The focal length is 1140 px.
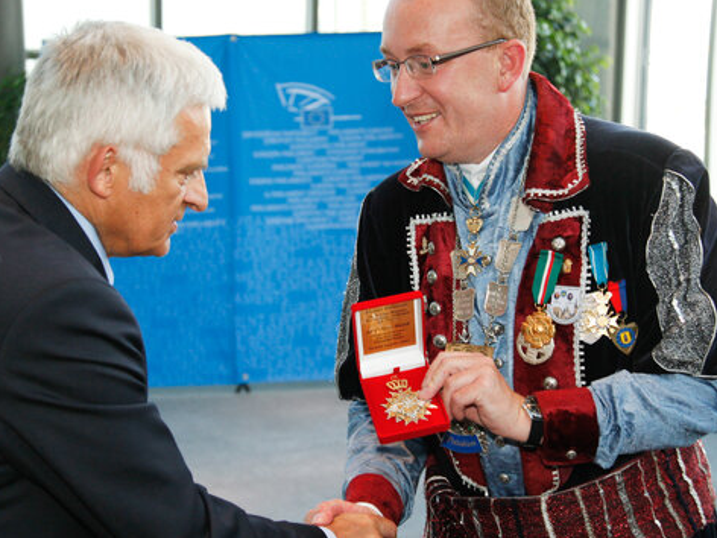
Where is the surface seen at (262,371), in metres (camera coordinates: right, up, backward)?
(-0.67, -0.71, -7.88)

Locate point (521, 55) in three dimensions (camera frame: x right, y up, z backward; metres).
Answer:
(0.29, 0.38, -2.04)

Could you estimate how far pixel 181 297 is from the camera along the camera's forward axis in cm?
762

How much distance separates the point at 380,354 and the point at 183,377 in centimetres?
587

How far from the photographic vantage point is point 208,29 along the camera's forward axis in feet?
29.3

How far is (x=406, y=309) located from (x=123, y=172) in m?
0.56

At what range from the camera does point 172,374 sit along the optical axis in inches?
304

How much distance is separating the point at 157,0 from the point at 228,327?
8.88ft

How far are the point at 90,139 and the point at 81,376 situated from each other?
15.5 inches

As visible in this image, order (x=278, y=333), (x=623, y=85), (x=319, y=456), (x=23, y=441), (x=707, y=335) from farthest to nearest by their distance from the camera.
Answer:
(x=623, y=85) > (x=278, y=333) > (x=319, y=456) > (x=707, y=335) > (x=23, y=441)

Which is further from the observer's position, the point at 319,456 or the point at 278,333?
the point at 278,333

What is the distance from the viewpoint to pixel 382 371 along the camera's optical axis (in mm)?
2029

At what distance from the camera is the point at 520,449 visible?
1.97 meters

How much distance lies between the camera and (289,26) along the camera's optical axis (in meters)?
9.21

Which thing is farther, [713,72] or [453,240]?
[713,72]

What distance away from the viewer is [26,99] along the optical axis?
1.80 metres

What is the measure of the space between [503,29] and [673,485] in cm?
85

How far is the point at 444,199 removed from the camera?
2.10 metres

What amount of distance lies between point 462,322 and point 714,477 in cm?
451

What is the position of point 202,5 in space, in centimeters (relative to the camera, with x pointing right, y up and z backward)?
(-121, 205, -892)

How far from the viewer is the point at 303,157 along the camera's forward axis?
25.4ft

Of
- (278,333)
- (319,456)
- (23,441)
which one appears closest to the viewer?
(23,441)

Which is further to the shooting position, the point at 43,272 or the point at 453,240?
the point at 453,240
